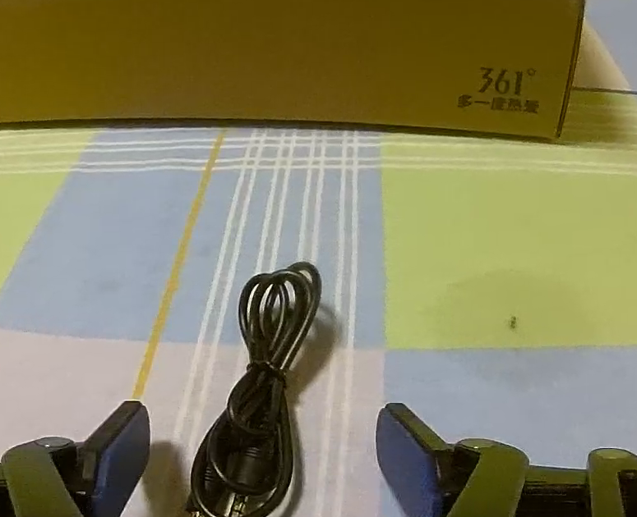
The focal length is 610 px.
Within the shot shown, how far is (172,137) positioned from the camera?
0.291 metres

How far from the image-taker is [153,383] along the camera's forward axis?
0.187 metres

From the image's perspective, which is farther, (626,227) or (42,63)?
(42,63)

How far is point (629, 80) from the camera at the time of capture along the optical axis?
0.318 meters

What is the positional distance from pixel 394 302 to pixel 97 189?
0.144 meters

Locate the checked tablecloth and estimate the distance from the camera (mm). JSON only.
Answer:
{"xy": [551, 266], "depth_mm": 218}

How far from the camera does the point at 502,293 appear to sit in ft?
0.689

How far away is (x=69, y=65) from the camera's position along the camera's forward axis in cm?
27.6

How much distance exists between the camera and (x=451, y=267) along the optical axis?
0.220 meters

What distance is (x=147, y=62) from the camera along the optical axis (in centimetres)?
27.1

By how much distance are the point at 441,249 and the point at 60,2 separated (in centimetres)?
20.1

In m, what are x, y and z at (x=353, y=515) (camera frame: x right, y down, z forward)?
(0.010, 0.068, 0.153)

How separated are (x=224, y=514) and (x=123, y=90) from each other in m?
0.215

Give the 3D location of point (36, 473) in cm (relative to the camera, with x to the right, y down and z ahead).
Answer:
(-4.1, 3.2, 8.1)

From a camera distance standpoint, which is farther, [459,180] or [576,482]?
[459,180]

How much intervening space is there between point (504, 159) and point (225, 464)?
0.186 m

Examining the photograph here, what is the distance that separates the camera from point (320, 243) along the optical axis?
9.15 inches
